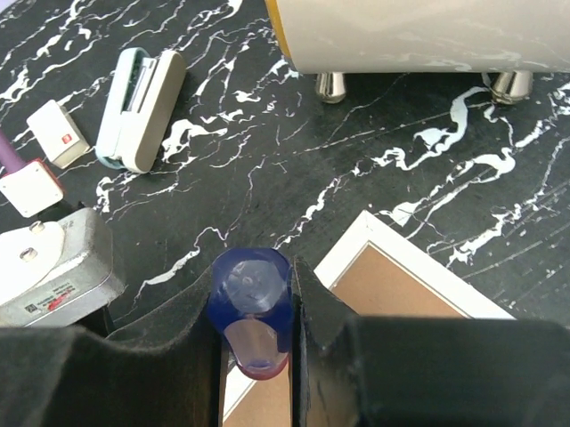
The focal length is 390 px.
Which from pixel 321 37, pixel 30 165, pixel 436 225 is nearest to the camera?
pixel 30 165

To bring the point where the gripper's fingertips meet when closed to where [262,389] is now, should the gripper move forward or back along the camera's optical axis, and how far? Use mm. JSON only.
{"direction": "forward", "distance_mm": 102}

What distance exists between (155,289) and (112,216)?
0.241 ft

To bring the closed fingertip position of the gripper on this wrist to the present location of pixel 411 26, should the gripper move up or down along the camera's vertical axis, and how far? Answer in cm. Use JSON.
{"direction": "up", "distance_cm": 10.3}

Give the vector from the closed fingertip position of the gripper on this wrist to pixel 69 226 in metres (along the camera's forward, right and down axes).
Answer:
(0.000, -0.075, -0.014)

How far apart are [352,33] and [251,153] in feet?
0.467

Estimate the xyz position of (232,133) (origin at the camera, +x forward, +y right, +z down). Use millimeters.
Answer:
(314, -43, -65)

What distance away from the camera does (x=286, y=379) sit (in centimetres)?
25.0

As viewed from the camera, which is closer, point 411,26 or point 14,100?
point 411,26

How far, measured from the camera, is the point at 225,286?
0.343 feet

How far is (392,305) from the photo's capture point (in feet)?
0.821

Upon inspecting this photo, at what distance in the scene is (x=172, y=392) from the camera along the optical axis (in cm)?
6.1

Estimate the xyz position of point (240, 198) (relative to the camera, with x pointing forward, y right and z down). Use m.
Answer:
(0.298, -0.035, -0.011)

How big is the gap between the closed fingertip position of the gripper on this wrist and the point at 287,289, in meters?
0.042

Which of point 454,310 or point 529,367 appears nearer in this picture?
point 529,367

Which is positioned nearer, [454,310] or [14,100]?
[454,310]

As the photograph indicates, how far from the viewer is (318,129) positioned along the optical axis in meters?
0.301

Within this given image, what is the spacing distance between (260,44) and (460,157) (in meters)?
0.187

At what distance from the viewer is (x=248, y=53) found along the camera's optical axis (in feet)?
1.084

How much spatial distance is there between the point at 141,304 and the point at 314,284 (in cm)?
22.2

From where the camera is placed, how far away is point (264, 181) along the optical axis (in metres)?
0.298

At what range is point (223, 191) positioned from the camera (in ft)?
0.990

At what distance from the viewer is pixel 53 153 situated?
1.057ft

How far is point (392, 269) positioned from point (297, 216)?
0.254ft

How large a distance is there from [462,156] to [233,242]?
0.581 ft

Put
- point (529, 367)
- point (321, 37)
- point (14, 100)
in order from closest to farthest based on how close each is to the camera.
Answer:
point (529, 367)
point (321, 37)
point (14, 100)

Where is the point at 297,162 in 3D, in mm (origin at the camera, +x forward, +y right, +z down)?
(297, 9, -39)
